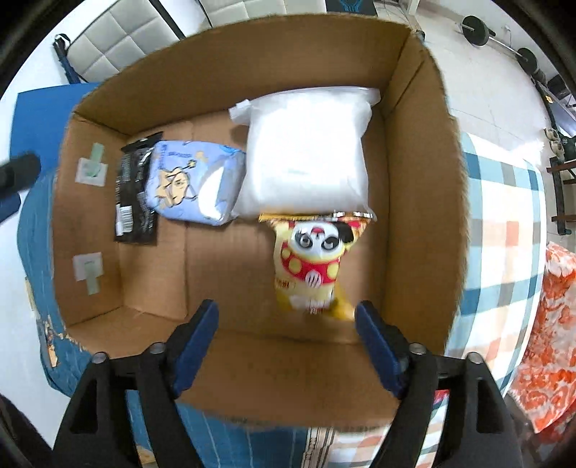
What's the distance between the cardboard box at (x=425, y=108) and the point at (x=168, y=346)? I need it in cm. 18.6
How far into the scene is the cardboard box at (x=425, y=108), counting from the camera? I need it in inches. 4.0
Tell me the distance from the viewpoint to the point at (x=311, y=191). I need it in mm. 144
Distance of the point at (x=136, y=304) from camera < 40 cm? yes
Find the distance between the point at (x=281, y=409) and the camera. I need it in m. 0.112
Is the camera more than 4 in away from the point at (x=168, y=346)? no
